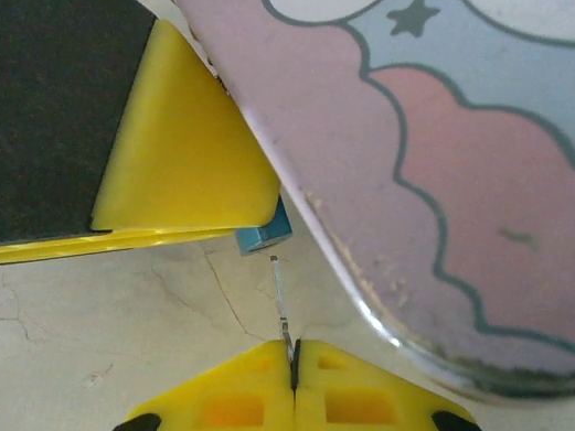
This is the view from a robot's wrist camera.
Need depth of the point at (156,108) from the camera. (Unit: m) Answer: approximately 0.067 m
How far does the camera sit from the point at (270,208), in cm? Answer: approximately 9.3 cm
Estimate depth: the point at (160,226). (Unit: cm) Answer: approximately 7.0 cm
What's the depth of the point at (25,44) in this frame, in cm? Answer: approximately 6.2 cm
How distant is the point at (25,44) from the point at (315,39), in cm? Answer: approximately 4.2 cm
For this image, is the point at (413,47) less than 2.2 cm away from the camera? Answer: no
